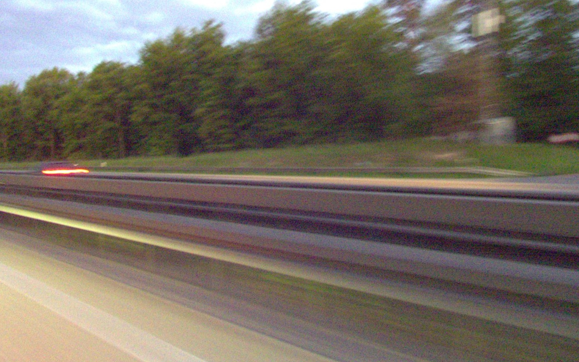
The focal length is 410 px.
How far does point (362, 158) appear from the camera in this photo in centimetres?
3519

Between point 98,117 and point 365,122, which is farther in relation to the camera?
point 98,117

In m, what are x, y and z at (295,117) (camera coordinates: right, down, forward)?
(0.68, -7.03, 47.05)

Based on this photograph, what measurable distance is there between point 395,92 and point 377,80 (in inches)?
242

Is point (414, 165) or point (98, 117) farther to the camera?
point (98, 117)

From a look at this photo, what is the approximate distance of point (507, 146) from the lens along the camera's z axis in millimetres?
33833

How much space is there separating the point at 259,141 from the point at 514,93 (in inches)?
1144

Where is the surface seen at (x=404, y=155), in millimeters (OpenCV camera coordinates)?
(9034, -2001, 33117)

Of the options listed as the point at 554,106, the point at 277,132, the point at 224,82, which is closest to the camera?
the point at 277,132

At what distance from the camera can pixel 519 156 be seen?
3163 cm

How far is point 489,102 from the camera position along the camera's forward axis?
3111cm

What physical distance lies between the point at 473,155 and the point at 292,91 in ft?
68.7

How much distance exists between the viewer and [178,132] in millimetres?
60787

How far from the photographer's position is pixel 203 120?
54.9 m

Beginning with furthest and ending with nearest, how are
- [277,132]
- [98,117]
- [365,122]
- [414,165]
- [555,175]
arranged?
[98,117] → [277,132] → [365,122] → [414,165] → [555,175]

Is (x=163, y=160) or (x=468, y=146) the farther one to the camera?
(x=163, y=160)

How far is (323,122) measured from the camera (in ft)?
142

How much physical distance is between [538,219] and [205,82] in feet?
174

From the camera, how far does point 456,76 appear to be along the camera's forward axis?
31.4 m

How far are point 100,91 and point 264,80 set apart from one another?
1473 inches

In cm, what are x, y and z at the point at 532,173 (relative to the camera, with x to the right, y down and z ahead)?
(1610, -54, 2853)

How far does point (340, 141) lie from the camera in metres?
43.0

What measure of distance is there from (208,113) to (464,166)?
3330 cm
